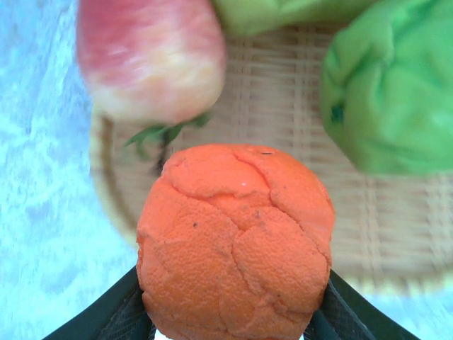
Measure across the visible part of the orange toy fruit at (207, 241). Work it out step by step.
Real size ≈ 5.1 cm
Endpoints: (137, 241), (330, 241)
Size in the image = 330 - 137 = 193 px
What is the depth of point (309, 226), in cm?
7.0
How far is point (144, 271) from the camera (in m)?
0.070
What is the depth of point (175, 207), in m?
0.071
